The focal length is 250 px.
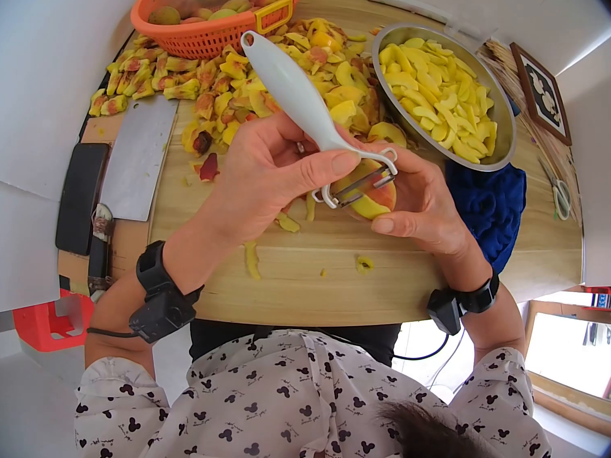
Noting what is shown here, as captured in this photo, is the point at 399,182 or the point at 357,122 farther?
the point at 357,122

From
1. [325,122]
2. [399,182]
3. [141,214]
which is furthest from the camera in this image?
[141,214]

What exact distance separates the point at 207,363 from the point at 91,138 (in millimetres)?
429

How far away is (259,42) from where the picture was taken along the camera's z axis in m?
0.13

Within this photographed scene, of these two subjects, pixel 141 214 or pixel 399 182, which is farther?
pixel 141 214

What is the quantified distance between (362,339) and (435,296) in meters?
0.23

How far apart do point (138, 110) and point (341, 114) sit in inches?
11.26

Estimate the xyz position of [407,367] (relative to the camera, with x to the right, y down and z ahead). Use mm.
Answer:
(522, 698, 1041)

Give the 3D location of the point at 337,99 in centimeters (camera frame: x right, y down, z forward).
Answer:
(3.7, -14.4, 25.2)

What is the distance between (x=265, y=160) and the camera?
164mm

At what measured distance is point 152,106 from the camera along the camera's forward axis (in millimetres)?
277

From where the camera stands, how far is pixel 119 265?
0.25m

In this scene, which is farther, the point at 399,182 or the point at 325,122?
the point at 399,182

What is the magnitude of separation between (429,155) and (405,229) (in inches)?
7.28

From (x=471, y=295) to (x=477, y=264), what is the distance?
0.04 m

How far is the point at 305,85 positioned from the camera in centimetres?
14.3

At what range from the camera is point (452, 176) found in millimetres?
298

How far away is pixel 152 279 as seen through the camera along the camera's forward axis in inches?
7.32

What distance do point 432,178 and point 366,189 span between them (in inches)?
2.90

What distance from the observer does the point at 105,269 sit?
0.773 feet

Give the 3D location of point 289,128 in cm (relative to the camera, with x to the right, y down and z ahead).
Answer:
(-1.1, -7.2, 16.8)

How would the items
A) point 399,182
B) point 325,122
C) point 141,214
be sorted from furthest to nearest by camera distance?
point 141,214 > point 399,182 > point 325,122

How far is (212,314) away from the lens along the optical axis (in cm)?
26.5
